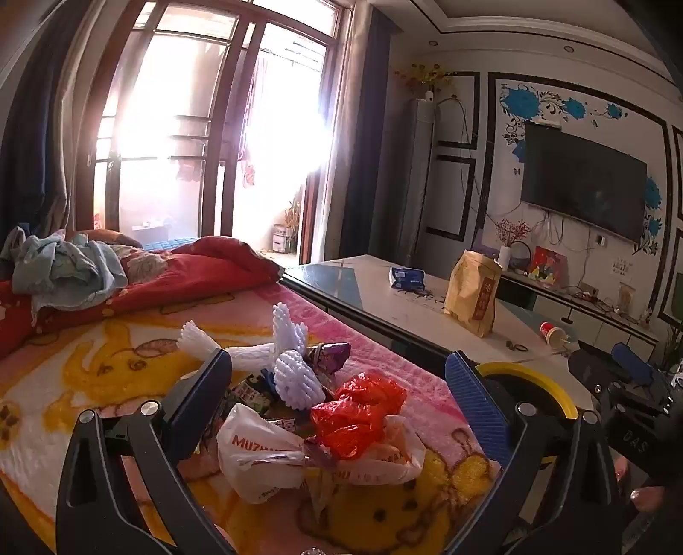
camera-to-surface at (377, 90) distance: 176cm
closest between the surface at (336, 264) and the surface at (160, 360): the surface at (160, 360)
farther target (the surface at (351, 69), the surface at (481, 188)): the surface at (481, 188)
the surface at (345, 58) range from camera: 156cm
